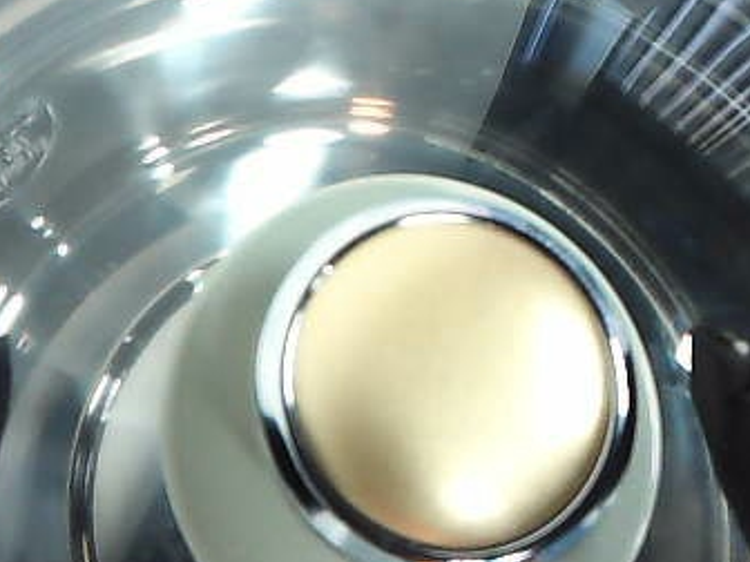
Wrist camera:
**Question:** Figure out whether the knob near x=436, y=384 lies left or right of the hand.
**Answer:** right

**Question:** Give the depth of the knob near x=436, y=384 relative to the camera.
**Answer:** about 12.5 centimeters

